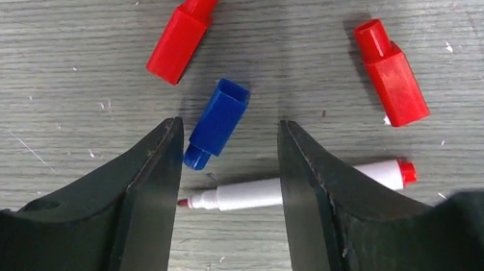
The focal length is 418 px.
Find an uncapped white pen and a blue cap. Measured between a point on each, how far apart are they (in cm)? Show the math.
Uncapped white pen: pixel (257, 197), depth ≈ 15.4 cm
Blue cap: pixel (216, 122), depth ≈ 14.2 cm
Offset in the image plane ≈ 3.2 cm
Depth offset = 15.4 - 14.2 = 1.2 cm
Total distance = sqrt(offset in the image plane^2 + depth offset^2) = sqrt(3.2^2 + 1.2^2) = 3.4 cm
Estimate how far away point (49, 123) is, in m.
0.163
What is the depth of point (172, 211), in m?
0.124
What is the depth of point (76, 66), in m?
0.153
